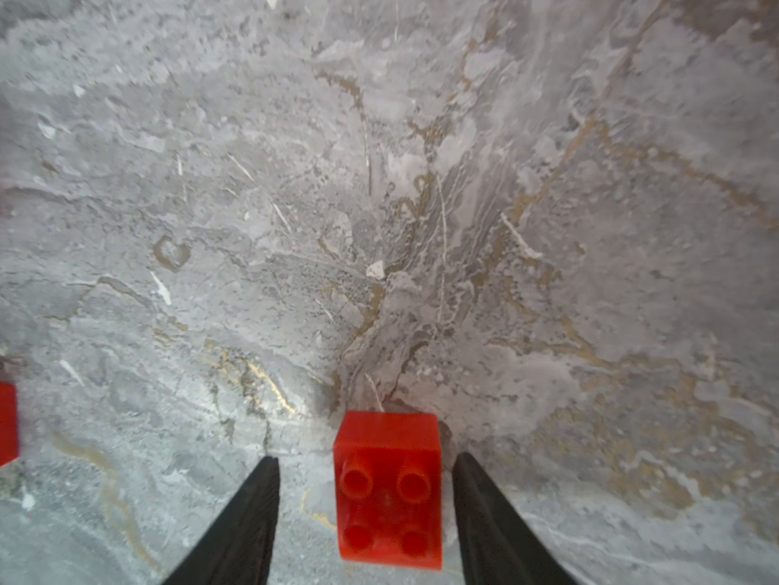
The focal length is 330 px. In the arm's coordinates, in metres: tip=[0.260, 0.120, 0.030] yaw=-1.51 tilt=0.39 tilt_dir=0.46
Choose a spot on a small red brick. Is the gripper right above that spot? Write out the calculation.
Small red brick: pixel (389, 511)
Where the gripper would land: (372, 473)
Error right in the picture: about 0.005 m
Error up in the picture: about -0.011 m
Picture right, in the arm's axes = (cos(yaw), sin(yaw)) = (cos(-1.51), sin(-1.51)) = (0.061, -0.998)
Picture up, in the arm's axes = (-sin(yaw), cos(yaw)) = (0.998, 0.061)
Move = error right * picture right + error up * picture up = 0.005 * (0.061, -0.998) + (-0.011) * (0.998, 0.061) = (-0.011, -0.006) m
Goal = tip + move = (0.260, 0.120) + (-0.011, -0.006) = (0.249, 0.114) m
Length of the move = sqrt((-0.011)^2 + (-0.006)^2) = 0.013 m
Lined up (within 0.02 m)? 0.013 < 0.02, so yes
